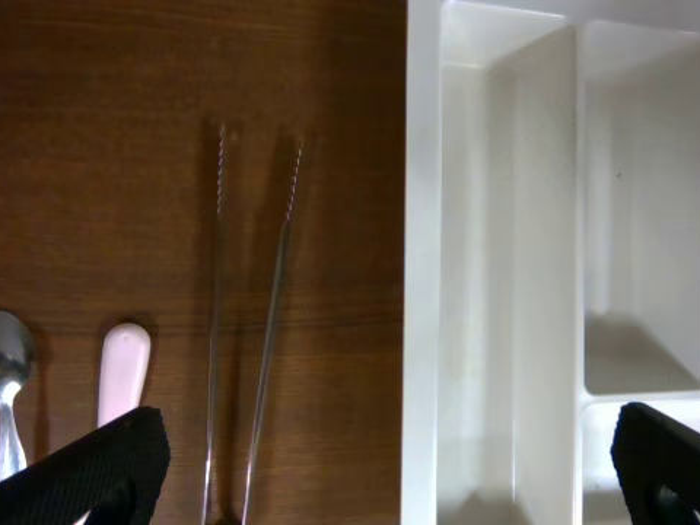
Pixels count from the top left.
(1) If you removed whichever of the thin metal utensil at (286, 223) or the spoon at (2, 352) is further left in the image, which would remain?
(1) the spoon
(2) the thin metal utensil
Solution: (2) the thin metal utensil
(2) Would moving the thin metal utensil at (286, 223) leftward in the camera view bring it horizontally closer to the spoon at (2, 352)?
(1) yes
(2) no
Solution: (1) yes
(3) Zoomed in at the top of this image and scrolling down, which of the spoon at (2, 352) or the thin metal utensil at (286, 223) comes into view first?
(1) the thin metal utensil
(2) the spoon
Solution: (1) the thin metal utensil
